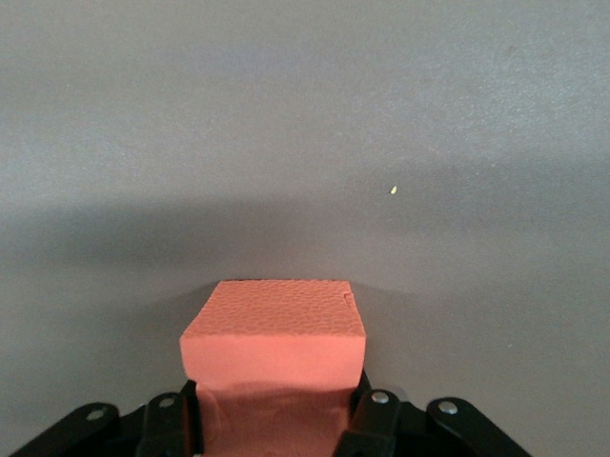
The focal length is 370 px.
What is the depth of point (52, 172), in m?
0.164
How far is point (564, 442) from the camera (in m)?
0.166
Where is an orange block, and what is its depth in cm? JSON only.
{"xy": [272, 347], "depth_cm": 11.7}
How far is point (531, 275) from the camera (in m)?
0.156
